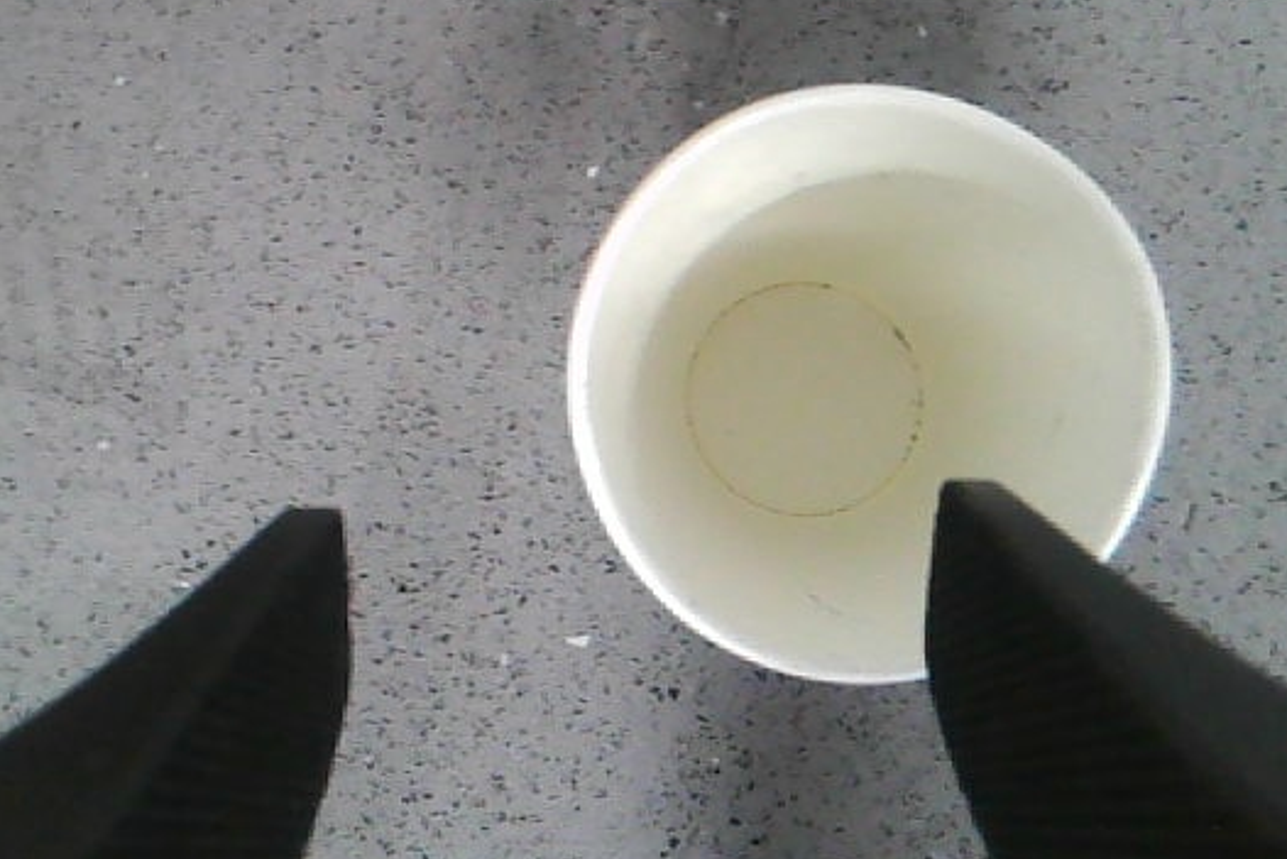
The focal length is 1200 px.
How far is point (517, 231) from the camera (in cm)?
32.2
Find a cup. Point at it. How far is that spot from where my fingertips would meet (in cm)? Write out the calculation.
Where the fingertips would meet: pixel (638, 567), depth ≈ 12.0 cm
Cup: pixel (864, 297), depth ≈ 30.7 cm
Ahead = object depth - fingertip depth = 30.7 - 12.0 = 18.7 cm
Right of the fingertips ≈ 5.8 cm
Down from the fingertips ≈ -2.2 cm
Straight-line distance = sqrt(ahead^2 + right^2 + down^2) = sqrt(18.7^2 + 5.8^2 + (-2.2)^2) = 19.7 cm
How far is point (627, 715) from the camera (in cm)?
30.1
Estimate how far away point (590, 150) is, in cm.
32.4
